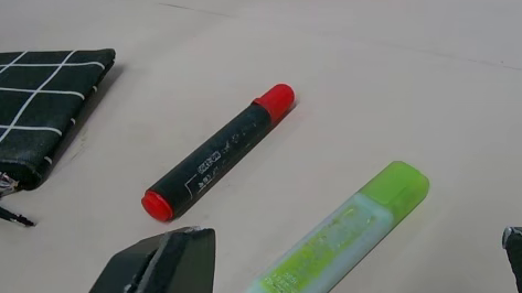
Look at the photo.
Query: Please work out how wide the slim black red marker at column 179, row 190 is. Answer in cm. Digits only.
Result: 1.7
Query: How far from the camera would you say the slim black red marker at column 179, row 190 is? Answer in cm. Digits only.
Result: 19.9
